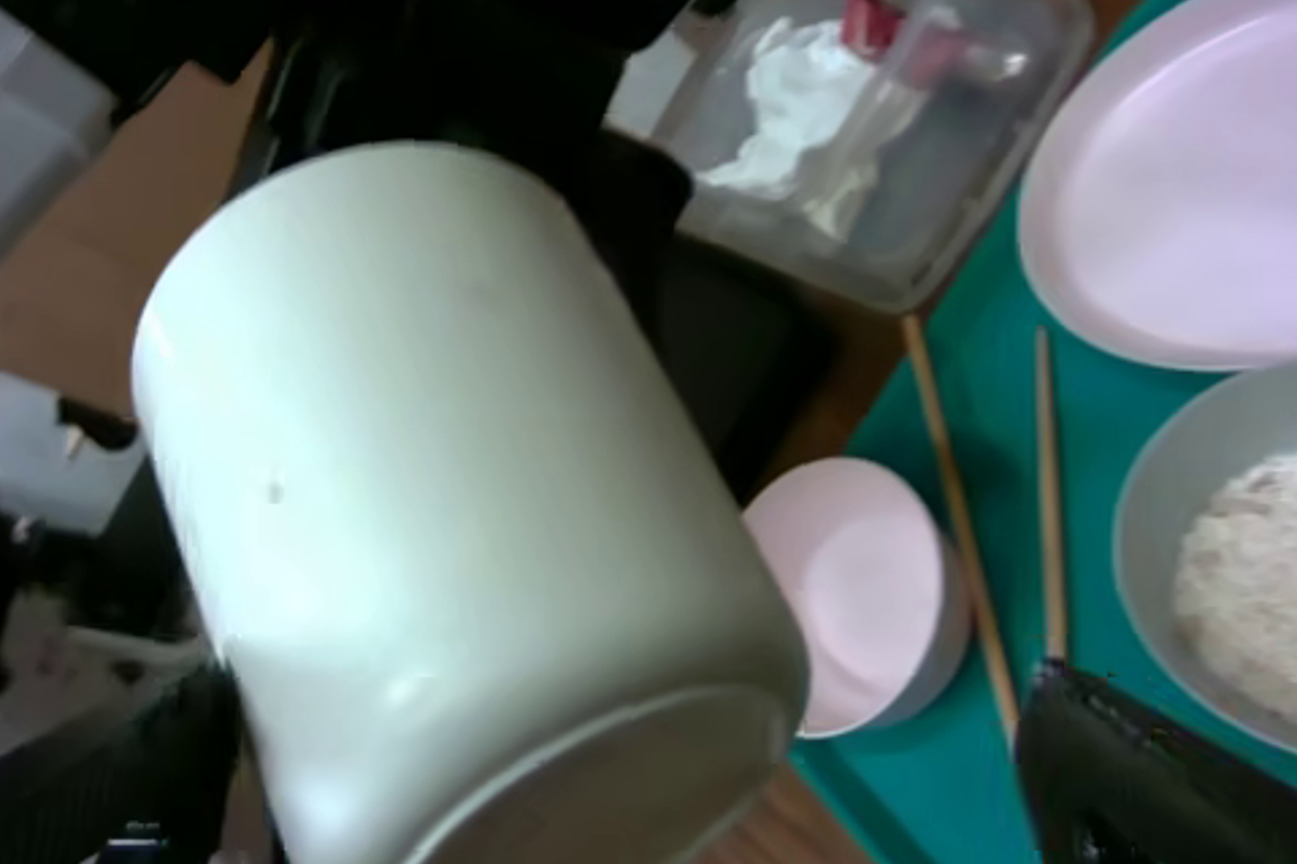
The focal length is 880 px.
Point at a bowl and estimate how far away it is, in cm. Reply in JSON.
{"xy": [851, 543], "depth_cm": 41.2}
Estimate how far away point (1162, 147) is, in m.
0.39
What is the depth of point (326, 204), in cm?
11.4
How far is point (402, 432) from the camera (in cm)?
9.6
